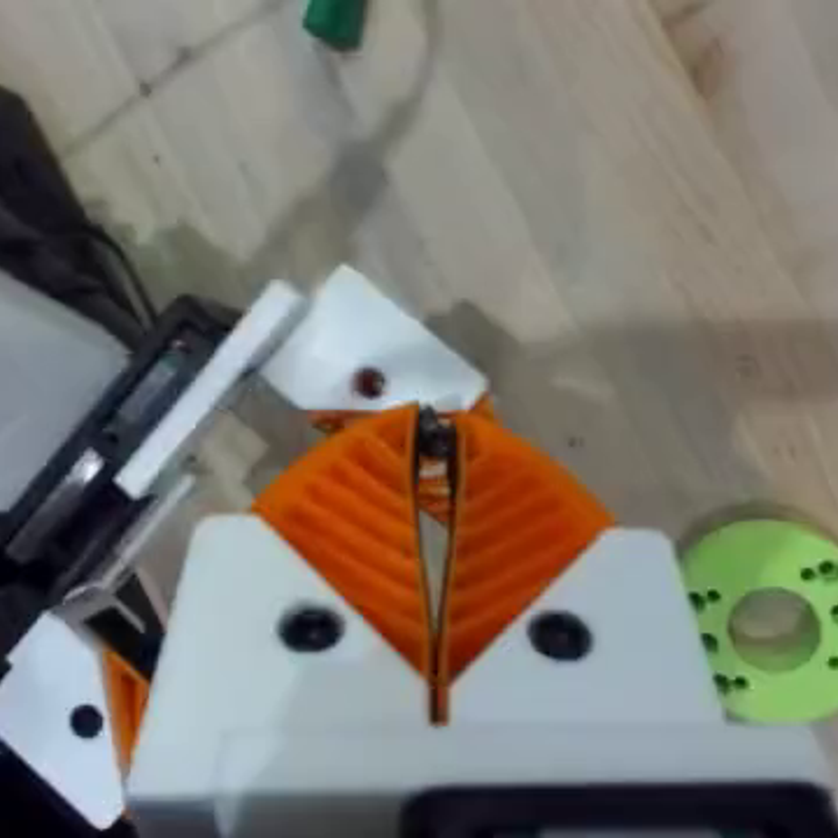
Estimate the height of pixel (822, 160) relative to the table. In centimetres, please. Its height is 0 centimeters.
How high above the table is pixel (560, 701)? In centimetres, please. Its height is 32 centimeters.
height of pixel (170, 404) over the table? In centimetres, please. It's 20 centimeters up.
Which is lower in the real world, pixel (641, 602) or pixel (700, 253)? It's pixel (700, 253).
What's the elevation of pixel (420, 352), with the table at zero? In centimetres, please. Its height is 18 centimeters.
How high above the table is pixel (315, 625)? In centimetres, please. Its height is 32 centimeters.
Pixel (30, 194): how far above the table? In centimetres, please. It's 2 centimeters up.
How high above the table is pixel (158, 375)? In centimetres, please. Its height is 20 centimeters.
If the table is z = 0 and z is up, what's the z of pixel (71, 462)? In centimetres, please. It's 20 centimeters up.
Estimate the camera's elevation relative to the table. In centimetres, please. It's 41 centimeters up.
